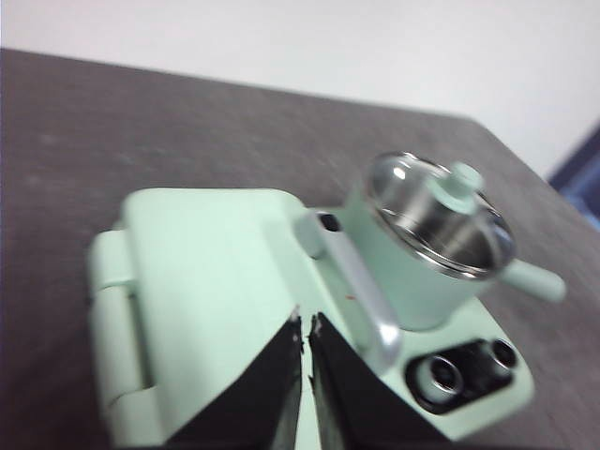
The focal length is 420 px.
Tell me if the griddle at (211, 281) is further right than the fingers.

no

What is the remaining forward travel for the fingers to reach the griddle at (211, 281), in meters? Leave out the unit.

0.170

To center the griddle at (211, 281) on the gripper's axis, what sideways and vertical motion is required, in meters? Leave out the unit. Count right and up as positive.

(-0.070, -0.075)

